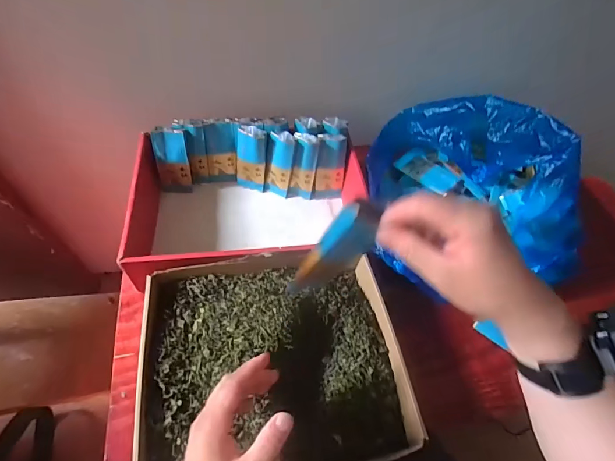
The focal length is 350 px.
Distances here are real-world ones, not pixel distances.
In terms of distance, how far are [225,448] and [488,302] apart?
250 mm

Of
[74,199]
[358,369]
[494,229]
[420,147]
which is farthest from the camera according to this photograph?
[74,199]

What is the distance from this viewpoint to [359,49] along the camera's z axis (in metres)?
1.159

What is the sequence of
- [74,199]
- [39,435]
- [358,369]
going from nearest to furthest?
[358,369] < [39,435] < [74,199]

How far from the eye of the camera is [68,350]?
1.103 m

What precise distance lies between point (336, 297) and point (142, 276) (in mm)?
282

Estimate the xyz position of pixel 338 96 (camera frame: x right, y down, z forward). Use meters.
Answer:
(0.105, -0.460, 1.204)

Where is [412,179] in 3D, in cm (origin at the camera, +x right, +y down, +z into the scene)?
(21.7, -10.6, 72.9)

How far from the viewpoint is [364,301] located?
539 millimetres

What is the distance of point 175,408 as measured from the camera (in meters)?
0.417

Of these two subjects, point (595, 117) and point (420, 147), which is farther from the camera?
point (595, 117)

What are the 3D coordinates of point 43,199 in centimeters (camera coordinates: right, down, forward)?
(-68.1, -7.9, 90.6)

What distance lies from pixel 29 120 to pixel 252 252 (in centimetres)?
70.5

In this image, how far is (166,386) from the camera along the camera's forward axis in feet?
1.404

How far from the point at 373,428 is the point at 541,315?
0.280 m

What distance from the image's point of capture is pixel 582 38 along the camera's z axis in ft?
3.739

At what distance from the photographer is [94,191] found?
1000mm

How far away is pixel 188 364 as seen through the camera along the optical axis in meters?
0.448

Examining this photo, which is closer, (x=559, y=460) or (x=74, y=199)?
(x=559, y=460)

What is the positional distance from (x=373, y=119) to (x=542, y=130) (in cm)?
68.6

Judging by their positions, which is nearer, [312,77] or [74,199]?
[74,199]

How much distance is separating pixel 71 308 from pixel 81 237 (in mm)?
386

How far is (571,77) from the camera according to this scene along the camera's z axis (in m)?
1.242
